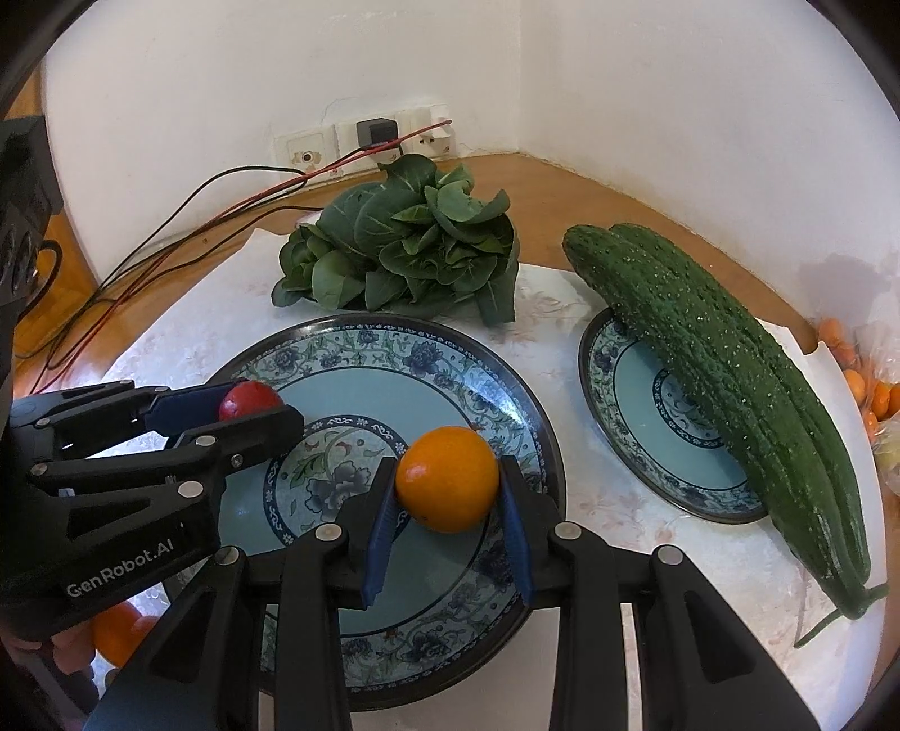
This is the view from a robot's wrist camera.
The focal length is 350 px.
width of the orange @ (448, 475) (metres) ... 0.033
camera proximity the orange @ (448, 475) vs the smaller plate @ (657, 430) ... orange
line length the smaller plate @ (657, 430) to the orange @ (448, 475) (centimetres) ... 11.1
